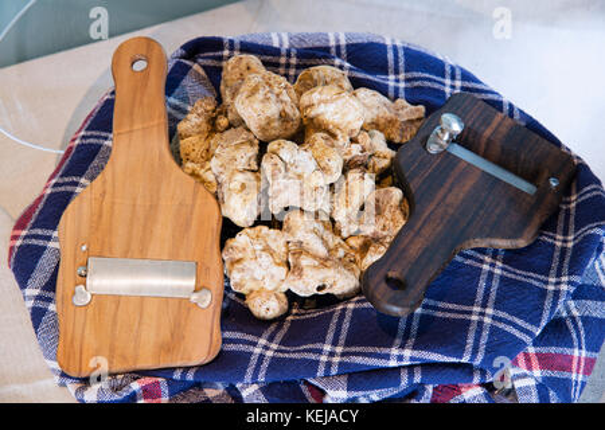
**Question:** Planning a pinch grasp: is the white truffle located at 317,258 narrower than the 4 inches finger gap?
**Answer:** yes

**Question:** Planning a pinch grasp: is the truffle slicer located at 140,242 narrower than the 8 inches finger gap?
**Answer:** yes

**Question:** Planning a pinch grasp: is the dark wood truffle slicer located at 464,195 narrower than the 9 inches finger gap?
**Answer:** yes

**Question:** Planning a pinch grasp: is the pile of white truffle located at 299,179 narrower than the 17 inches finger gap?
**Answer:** yes

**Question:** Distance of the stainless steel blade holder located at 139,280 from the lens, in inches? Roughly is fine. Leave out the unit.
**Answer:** 25

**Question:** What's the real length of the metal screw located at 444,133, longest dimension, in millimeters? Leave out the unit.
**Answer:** 36

